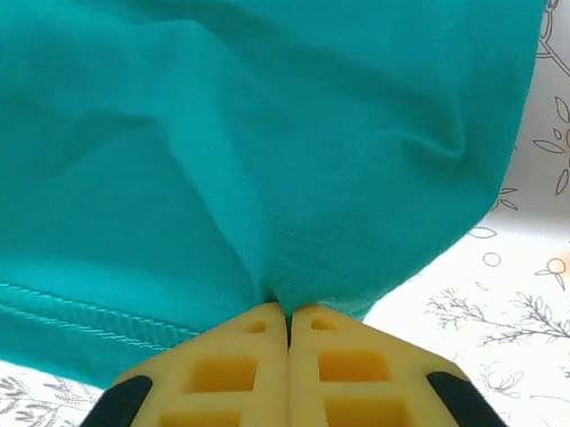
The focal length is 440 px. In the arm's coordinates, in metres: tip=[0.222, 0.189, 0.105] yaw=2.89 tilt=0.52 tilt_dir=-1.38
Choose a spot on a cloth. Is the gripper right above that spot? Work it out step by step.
Cloth: at (402, 209)
Where the gripper would land: (338, 249)
Gap right in the picture ≈ 0.026 m
Gap up in the picture ≈ 0.019 m
Picture right, in the arm's axes = (cos(yaw), sin(yaw)) = (cos(2.89), sin(2.89)) = (-0.969, 0.249)
Picture up, in the arm's axes = (-sin(yaw), cos(yaw)) = (-0.249, -0.969)
Move = gap right × picture right + gap up × picture up = 0.026 × (-0.969, 0.249) + 0.019 × (-0.249, -0.969) = (-0.030, -0.012) m
Target = tip + move = (0.222, 0.189) + (-0.030, -0.012) = (0.192, 0.177) m
Length of the move = √((-0.030)² + (-0.012)²) = 0.032 m
Lined up (within 0.02 m)? 0.032 ≥ 0.02, so no
